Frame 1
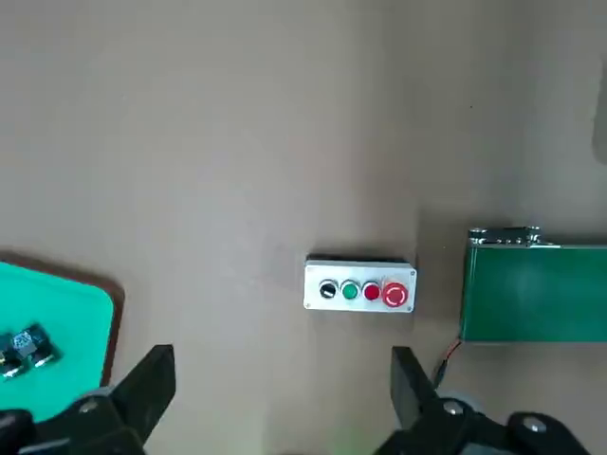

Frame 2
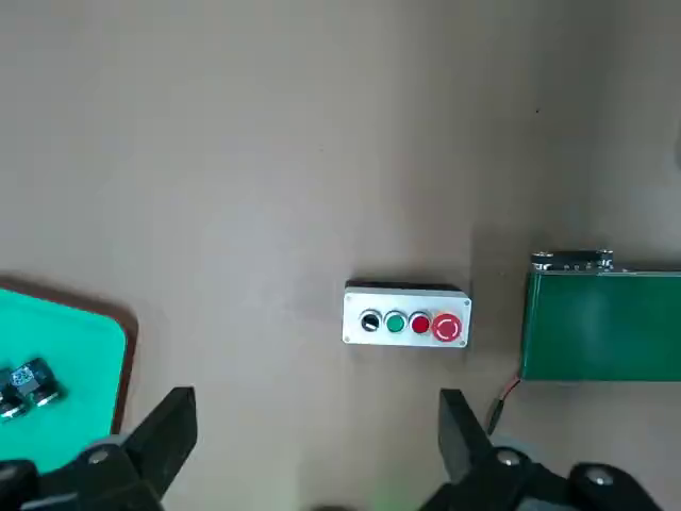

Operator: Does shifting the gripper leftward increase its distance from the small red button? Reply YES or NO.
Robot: YES.
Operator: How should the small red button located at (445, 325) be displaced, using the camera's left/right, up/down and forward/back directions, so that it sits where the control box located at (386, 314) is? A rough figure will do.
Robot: 0.08 meters left; 0.01 meters up; 0.01 meters forward.
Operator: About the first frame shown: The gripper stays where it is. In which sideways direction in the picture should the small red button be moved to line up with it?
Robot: Left.
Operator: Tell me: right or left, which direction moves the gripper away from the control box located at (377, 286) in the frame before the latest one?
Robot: Left.
